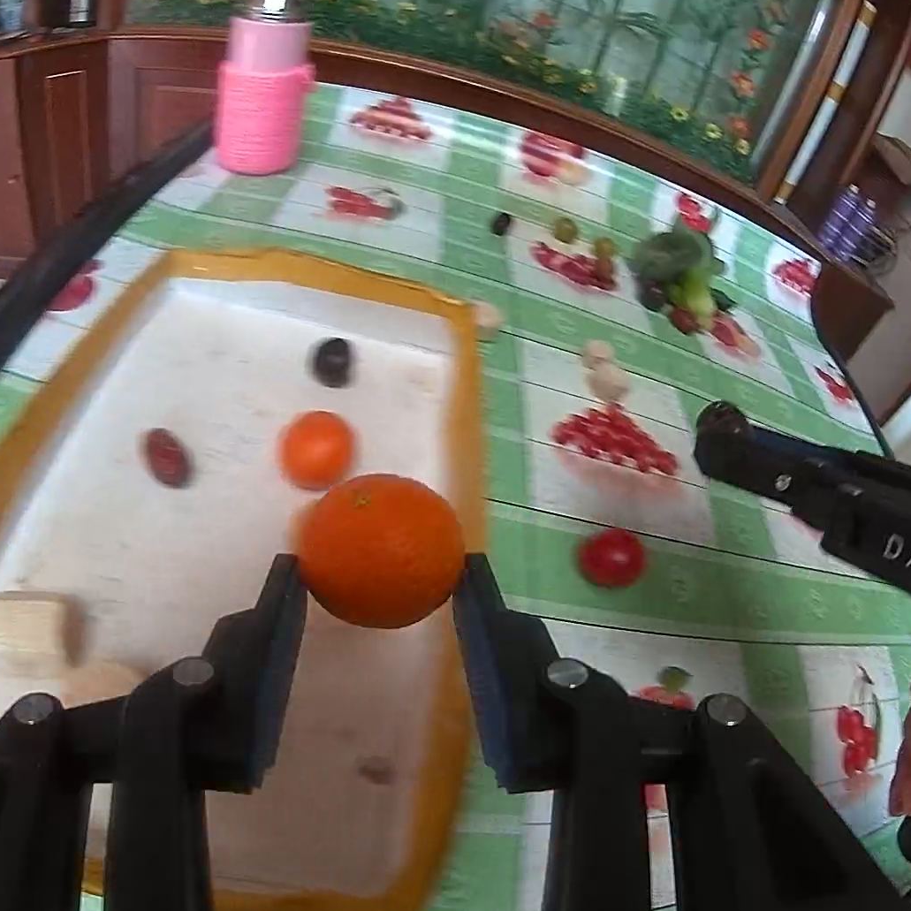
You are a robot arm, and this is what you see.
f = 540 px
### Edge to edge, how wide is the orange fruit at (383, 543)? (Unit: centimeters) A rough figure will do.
3 centimeters

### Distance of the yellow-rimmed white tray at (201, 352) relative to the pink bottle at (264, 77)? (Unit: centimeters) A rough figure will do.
26 centimeters

